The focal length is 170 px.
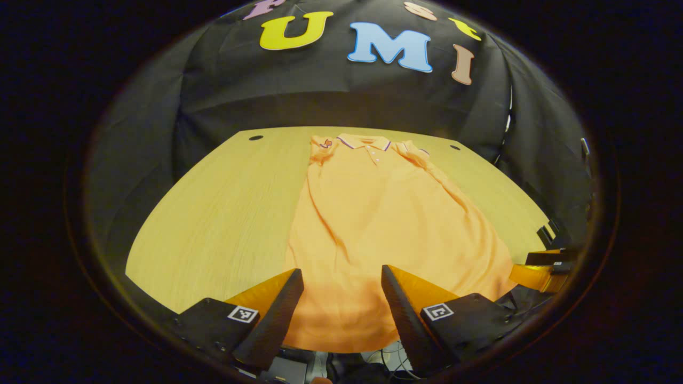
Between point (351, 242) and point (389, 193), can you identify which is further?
point (389, 193)

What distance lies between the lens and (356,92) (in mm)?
599

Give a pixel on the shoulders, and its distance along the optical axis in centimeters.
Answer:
[322, 148], 37.8 centimeters

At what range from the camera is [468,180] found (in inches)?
15.85

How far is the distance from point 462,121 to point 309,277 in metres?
1.014

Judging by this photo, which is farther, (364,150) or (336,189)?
(364,150)

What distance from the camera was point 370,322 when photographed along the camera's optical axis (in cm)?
13.5

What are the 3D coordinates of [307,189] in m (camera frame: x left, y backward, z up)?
(0.064, -0.311, 0.017)

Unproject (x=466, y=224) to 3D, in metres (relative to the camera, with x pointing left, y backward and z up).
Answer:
(-0.232, -0.252, -0.058)

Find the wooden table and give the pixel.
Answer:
[214,213]

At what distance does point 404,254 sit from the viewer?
0.215m

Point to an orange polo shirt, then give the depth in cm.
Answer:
(383,223), 25.6 cm

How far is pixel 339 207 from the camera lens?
0.278 meters

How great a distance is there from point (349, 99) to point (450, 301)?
0.782 m

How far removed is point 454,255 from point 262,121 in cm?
87.7

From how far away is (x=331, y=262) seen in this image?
0.662ft

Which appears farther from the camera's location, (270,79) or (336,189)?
(270,79)

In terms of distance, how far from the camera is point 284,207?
27.2 cm

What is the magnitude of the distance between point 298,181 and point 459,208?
13.30 inches

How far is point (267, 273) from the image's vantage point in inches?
6.89
